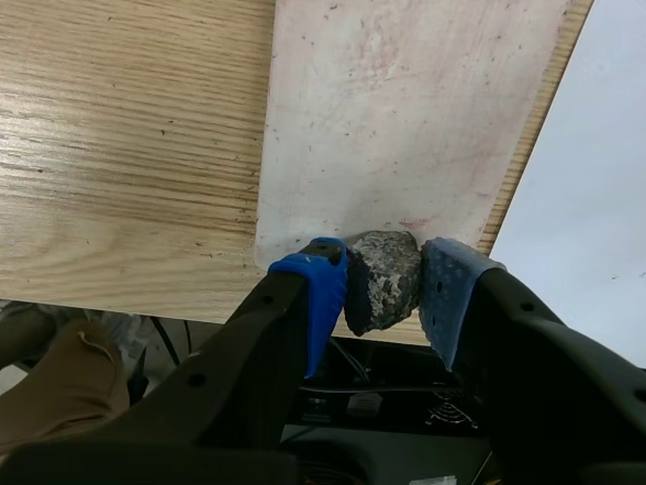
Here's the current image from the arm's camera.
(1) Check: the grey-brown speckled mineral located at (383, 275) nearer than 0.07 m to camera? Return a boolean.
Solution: False
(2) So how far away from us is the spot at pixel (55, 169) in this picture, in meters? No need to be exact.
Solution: 0.12 m.
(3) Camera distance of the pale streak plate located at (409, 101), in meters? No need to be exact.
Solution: 0.11 m.
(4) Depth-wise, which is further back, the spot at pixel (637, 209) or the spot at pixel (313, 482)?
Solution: The spot at pixel (313, 482).
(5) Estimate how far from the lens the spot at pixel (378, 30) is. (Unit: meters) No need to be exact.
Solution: 0.10 m.
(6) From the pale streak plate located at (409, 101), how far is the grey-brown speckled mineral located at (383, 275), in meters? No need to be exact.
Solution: 0.05 m.
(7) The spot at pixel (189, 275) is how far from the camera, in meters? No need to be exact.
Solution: 0.14 m.
